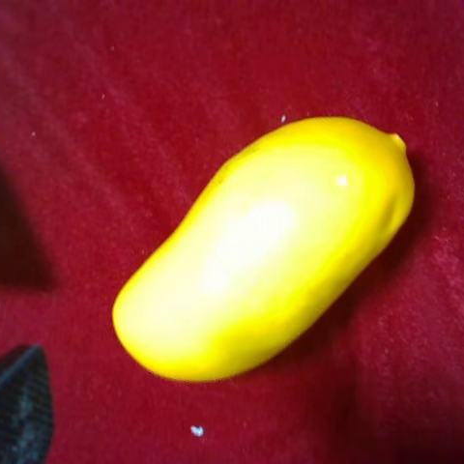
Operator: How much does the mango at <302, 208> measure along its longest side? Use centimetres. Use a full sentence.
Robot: Physically, the mango at <302, 208> is about 11.3 cm in length.
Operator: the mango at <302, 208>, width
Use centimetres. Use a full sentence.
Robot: The estimated width of the mango at <302, 208> is 5.7 cm.
